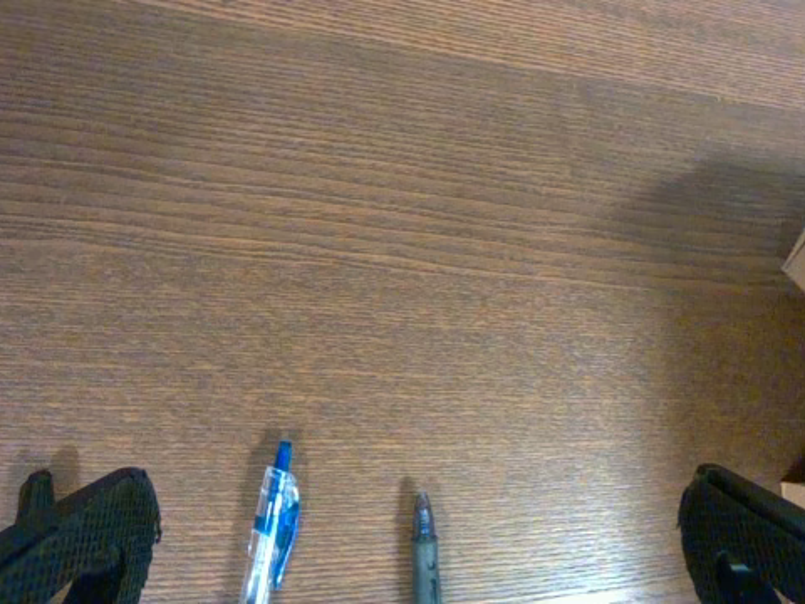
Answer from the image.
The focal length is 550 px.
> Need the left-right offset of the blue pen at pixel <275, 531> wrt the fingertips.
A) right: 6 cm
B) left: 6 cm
B) left: 6 cm
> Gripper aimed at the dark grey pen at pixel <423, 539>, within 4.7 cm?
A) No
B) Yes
A) No
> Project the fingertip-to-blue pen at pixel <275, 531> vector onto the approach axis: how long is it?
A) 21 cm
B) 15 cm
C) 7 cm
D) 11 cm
C) 7 cm
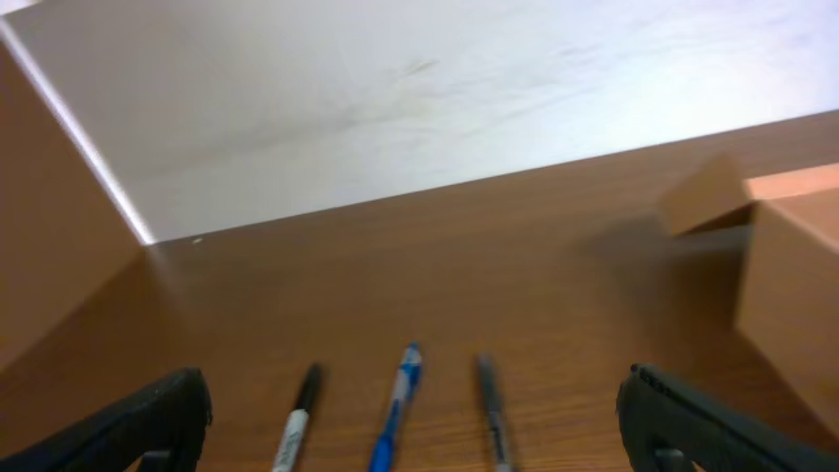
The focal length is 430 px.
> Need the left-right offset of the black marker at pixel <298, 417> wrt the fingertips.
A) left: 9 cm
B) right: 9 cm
A) left: 9 cm
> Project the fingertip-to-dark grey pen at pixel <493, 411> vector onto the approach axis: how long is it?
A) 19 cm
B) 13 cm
B) 13 cm
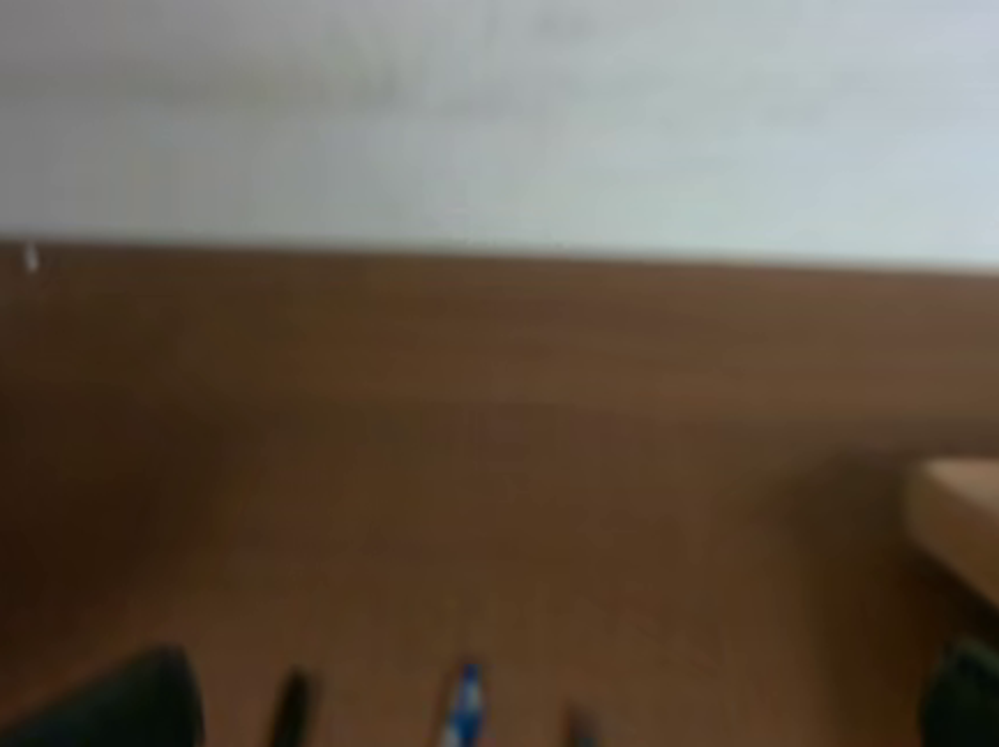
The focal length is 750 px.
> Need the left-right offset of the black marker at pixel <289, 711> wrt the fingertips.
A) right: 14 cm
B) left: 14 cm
B) left: 14 cm
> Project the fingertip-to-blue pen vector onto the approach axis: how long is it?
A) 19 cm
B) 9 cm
A) 19 cm
